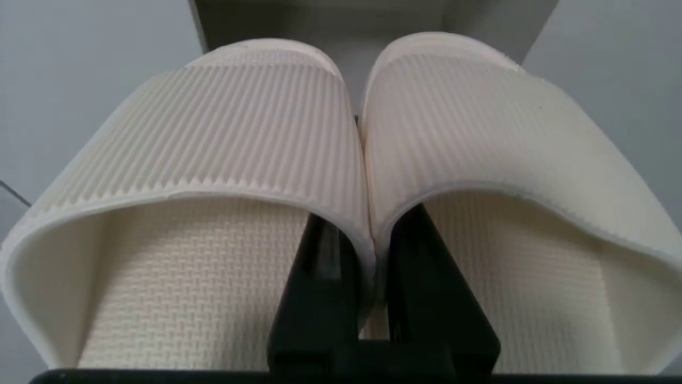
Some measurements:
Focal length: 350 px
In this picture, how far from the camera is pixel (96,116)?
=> about 28.8 cm
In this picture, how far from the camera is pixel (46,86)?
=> about 26.4 cm
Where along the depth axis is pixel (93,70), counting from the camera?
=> about 25.5 cm
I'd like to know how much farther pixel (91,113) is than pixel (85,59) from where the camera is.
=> about 3.8 cm
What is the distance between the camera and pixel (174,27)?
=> about 23.2 cm
